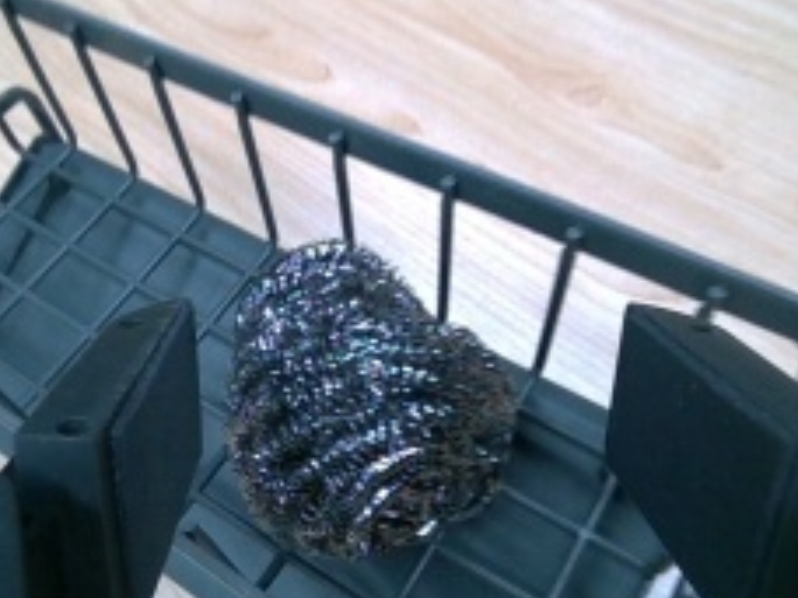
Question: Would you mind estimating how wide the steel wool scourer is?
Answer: Roughly 60 millimeters

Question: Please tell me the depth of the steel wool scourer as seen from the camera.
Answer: Roughly 134 millimeters

